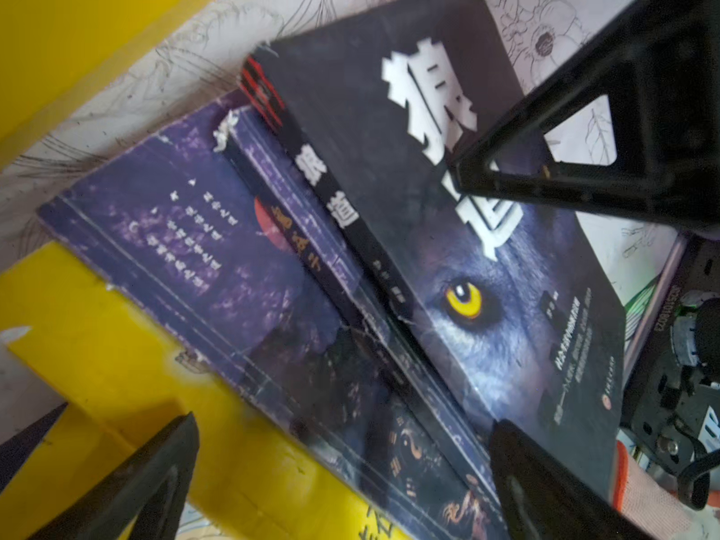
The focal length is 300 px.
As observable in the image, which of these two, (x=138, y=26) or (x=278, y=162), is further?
(x=138, y=26)

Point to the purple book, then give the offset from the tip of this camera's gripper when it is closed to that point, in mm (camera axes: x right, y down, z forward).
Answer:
(206,243), offset (-48, -58, 11)

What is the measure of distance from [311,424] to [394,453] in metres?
0.042

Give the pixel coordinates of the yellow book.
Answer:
[113, 356]

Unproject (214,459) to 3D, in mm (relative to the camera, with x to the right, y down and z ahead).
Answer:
(-52, 64, 107)

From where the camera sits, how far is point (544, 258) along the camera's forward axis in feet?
0.550

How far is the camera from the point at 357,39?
0.382 feet

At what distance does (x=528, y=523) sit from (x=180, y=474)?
0.095 m

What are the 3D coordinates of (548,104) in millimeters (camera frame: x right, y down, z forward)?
(63, -53, 105)

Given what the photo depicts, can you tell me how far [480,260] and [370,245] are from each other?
5.7cm

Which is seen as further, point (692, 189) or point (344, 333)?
point (344, 333)

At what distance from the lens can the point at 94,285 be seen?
9.5cm

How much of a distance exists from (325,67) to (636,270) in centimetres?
29.1

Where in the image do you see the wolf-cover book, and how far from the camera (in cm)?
(464, 243), 13.4 cm

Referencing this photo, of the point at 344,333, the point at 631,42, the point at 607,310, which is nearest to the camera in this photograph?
the point at 631,42

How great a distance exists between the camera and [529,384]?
5.67 inches

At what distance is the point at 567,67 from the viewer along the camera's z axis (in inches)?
3.82

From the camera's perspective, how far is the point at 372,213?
10.9cm

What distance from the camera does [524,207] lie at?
0.537 feet

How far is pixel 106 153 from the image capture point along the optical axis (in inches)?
5.47
